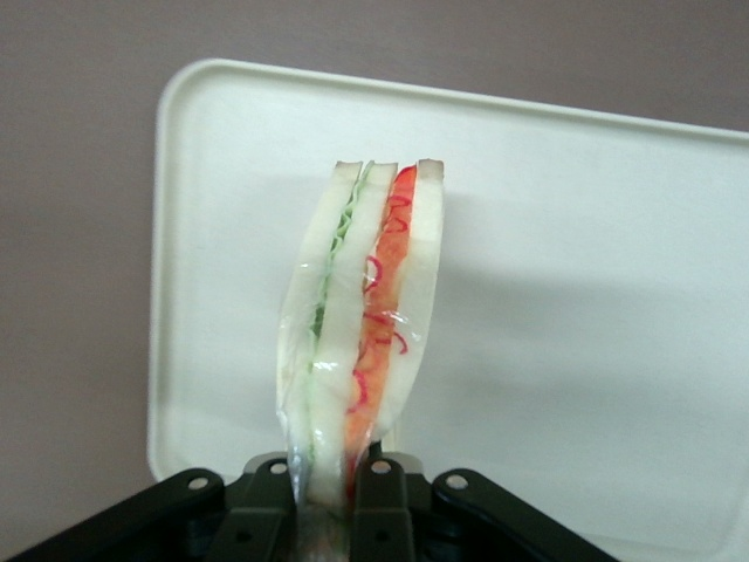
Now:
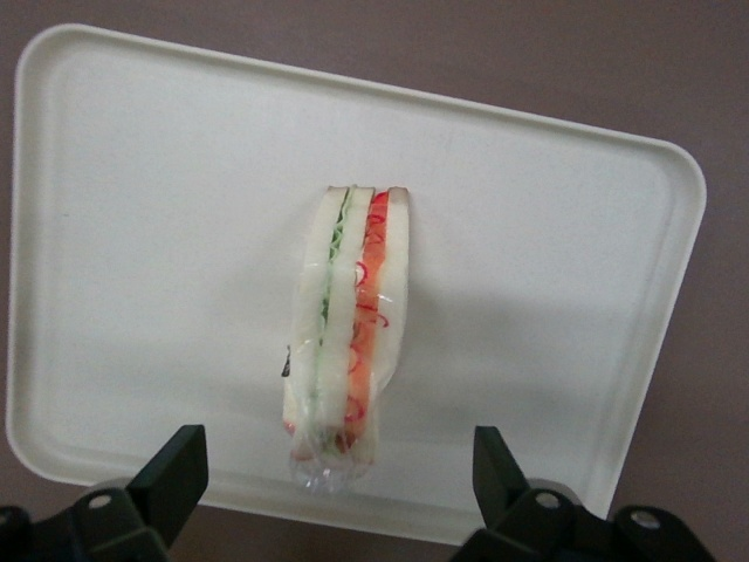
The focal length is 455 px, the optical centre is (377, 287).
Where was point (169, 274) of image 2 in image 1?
hidden
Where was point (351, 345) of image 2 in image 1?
moved
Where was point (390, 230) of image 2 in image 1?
moved
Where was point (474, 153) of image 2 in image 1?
[623, 170]
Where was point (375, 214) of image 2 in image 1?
moved
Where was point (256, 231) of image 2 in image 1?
hidden
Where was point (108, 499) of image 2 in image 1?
on the gripper
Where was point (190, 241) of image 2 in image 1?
hidden
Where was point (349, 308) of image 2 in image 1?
moved
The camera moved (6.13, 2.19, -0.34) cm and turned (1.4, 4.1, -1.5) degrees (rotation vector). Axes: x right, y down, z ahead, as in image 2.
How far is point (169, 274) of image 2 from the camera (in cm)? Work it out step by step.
Same point in image 1: hidden, so can't triangulate
Depth ≈ 26.7 cm
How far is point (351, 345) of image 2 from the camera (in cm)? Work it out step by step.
Same point in image 1: it moved, so can't triangulate
Depth ≈ 19.9 cm
